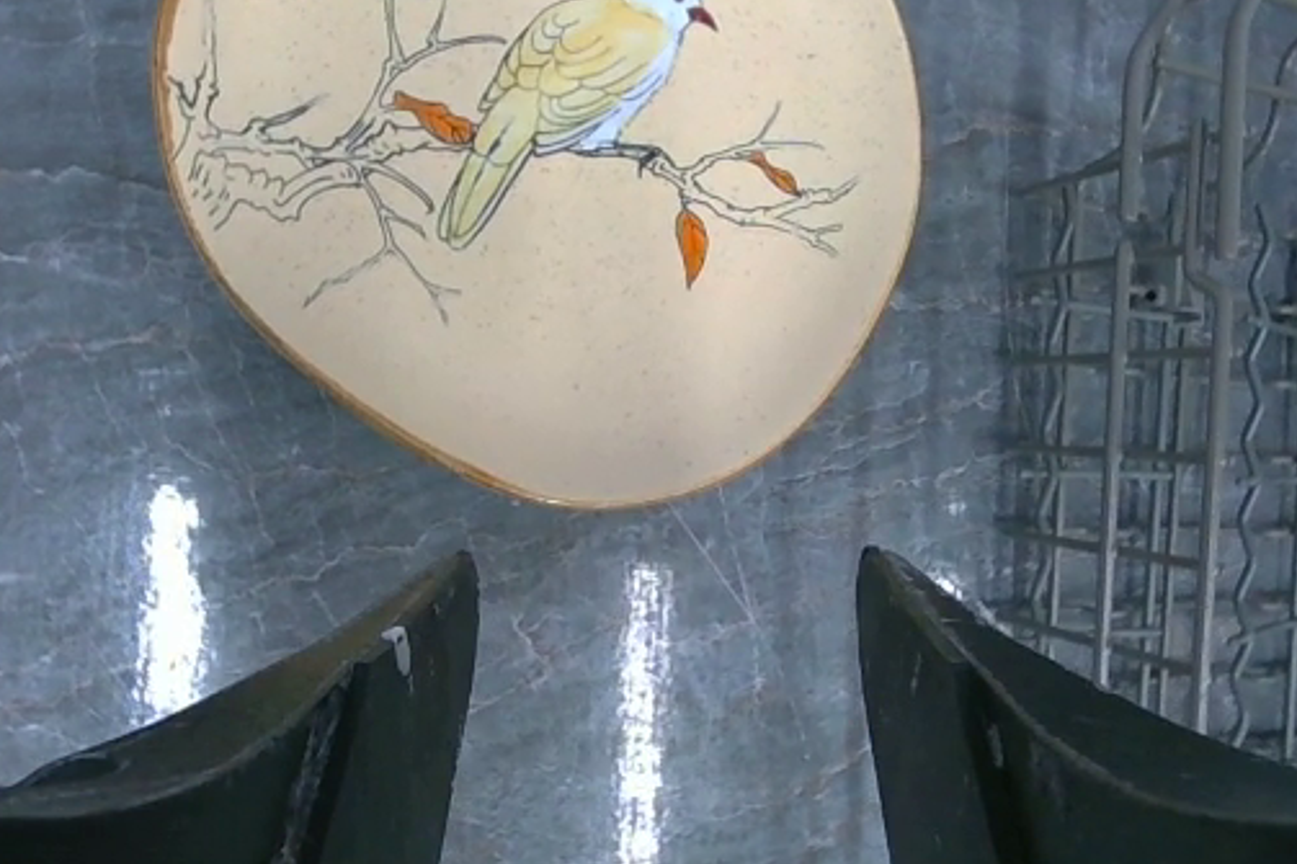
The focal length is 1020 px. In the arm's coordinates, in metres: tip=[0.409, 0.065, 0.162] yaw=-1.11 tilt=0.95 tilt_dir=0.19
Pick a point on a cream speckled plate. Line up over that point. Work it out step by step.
Cream speckled plate: pixel (540, 112)
Spot straight below the gripper: (486, 523)
Error right in the picture: about 0.010 m
Error up in the picture: about 0.112 m
Picture right, in the arm's axes = (cos(yaw), sin(yaw)) = (cos(-1.11), sin(-1.11)) = (0.445, -0.896)
Picture up, in the arm's axes = (-sin(yaw), cos(yaw)) = (0.896, 0.445)
Move = error right * picture right + error up * picture up = 0.010 * (0.445, -0.896) + 0.112 * (0.896, 0.445) = (0.105, 0.041) m
Goal = tip + move = (0.409, 0.065) + (0.105, 0.041) = (0.514, 0.106) m
Length of the move = sqrt(0.105^2 + 0.041^2) = 0.113 m
Lined up before the move (within 0.02 m)? 0.113 >= 0.02, so no
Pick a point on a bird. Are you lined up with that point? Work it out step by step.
Bird: pixel (596, 52)
Spot straight below the gripper: (486, 523)
Error right in the picture: about 0.026 m
Error up in the picture: about 0.131 m
Picture right, in the arm's axes = (cos(yaw), sin(yaw)) = (cos(-1.11), sin(-1.11)) = (0.445, -0.896)
Picture up, in the arm's axes = (-sin(yaw), cos(yaw)) = (0.896, 0.445)
Move = error right * picture right + error up * picture up = 0.026 * (0.445, -0.896) + 0.131 * (0.896, 0.445) = (0.129, 0.035) m
Goal = tip + move = (0.409, 0.065) + (0.129, 0.035) = (0.538, 0.100) m
Length of the move = sqrt(0.129^2 + 0.035^2) = 0.134 m
Lined up (within 0.02 m)? 0.134 >= 0.02, so no
